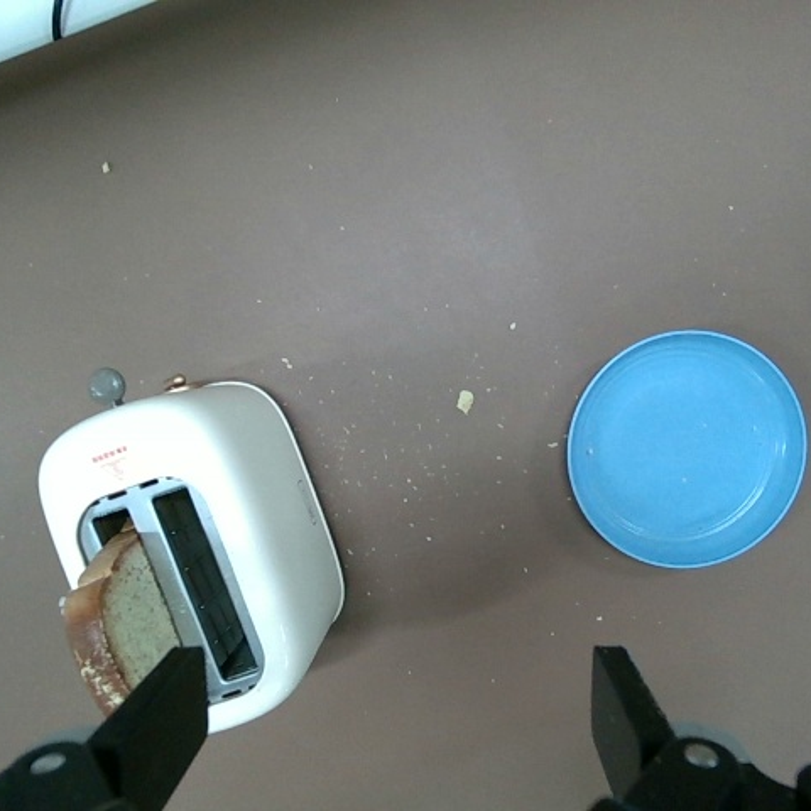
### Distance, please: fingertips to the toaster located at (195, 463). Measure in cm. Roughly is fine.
28 cm.

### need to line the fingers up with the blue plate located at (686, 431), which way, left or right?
Right.

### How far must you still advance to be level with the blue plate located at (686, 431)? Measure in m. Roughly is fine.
0.39 m.

